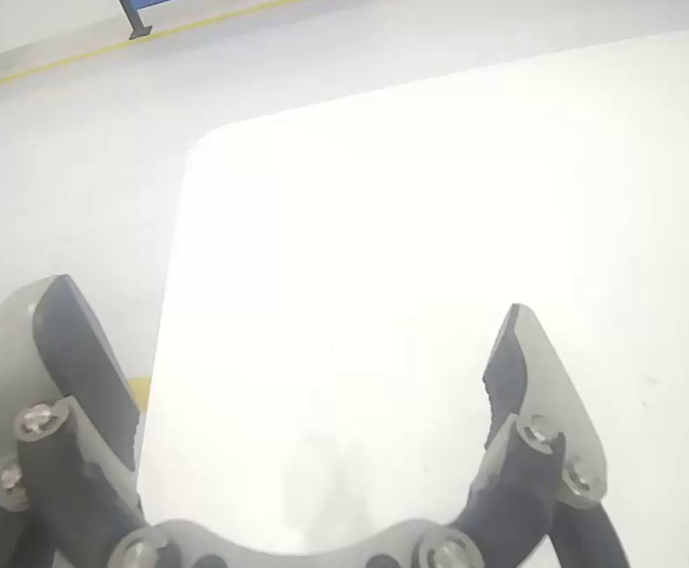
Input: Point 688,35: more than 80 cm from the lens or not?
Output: no
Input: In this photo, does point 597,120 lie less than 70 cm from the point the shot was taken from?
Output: yes
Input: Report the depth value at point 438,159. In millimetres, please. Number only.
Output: 376
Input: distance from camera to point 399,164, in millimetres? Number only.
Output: 379
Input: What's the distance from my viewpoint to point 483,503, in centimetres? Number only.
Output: 7.4
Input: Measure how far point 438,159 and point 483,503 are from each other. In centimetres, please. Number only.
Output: 34.2
